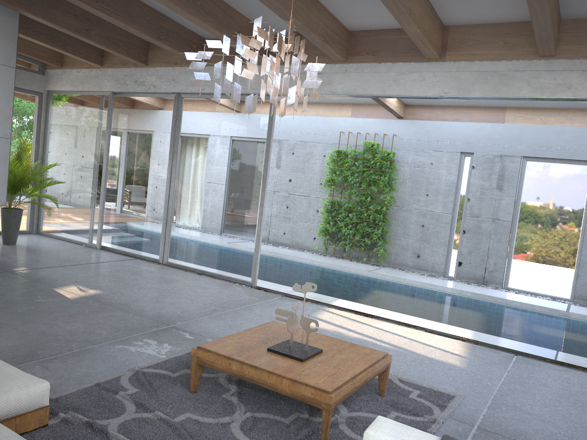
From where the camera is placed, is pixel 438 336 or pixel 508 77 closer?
pixel 508 77

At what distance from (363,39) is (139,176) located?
437cm

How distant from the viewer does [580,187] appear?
8.88 meters

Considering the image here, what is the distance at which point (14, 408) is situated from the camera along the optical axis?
2.74m

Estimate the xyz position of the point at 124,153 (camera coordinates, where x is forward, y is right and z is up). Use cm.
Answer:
(868, -288, 113)

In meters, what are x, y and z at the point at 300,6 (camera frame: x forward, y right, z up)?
(5.30, 0.07, 2.23)

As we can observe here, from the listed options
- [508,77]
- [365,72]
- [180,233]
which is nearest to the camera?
[508,77]

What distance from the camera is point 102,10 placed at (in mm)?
5982

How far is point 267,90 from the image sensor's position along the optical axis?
2648mm

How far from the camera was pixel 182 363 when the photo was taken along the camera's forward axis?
4.13m

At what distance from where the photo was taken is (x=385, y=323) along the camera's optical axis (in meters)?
6.11

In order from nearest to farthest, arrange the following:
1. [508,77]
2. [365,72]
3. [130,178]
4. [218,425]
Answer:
1. [218,425]
2. [508,77]
3. [365,72]
4. [130,178]

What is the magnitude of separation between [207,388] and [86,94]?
278 inches

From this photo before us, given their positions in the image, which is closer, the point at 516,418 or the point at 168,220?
the point at 516,418

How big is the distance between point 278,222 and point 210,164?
14.6ft

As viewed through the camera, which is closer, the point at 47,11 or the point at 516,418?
the point at 516,418

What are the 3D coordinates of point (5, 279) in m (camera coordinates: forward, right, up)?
(6.14, -3.48, -0.72)

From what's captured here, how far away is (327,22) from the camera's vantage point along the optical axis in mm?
5822

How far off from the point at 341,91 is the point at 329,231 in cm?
492

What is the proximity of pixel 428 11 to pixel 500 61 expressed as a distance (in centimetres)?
97

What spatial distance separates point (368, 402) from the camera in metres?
3.79

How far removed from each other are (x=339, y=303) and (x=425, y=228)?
3.99 meters

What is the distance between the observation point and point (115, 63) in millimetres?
8531
